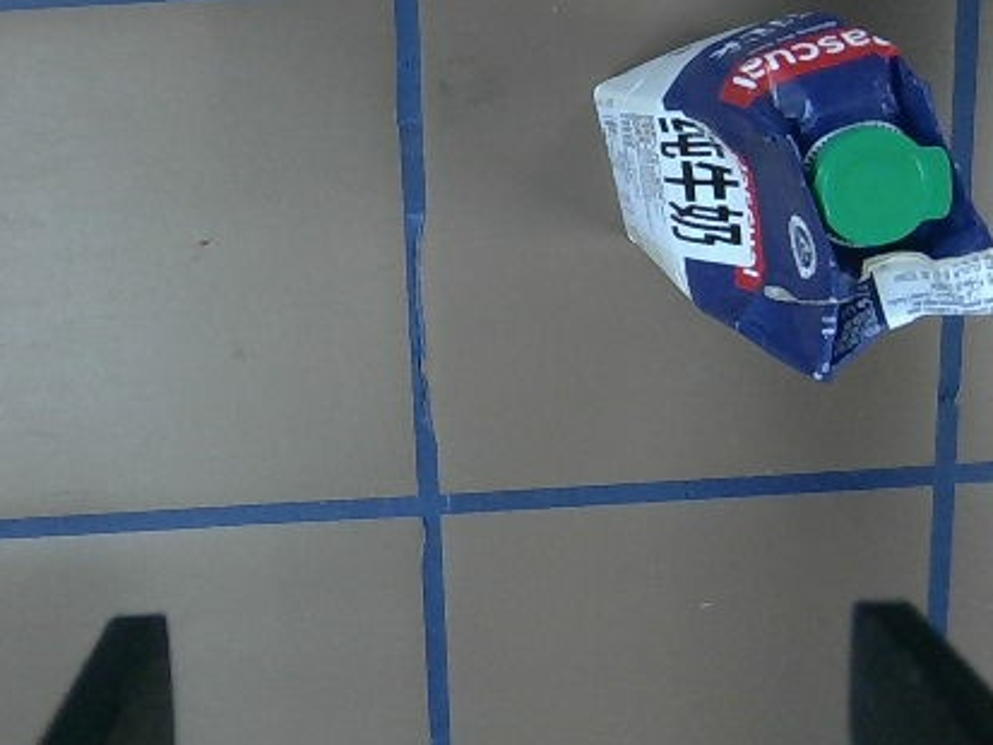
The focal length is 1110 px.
**Could you tell me whether the green cap would fit into a gap 6.1 cm wide?**
yep

